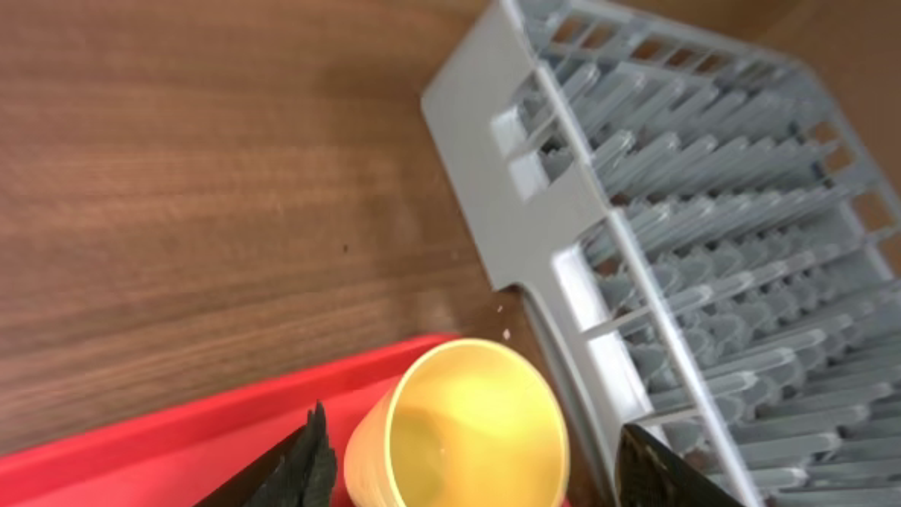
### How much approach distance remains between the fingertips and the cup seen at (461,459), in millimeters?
98mm

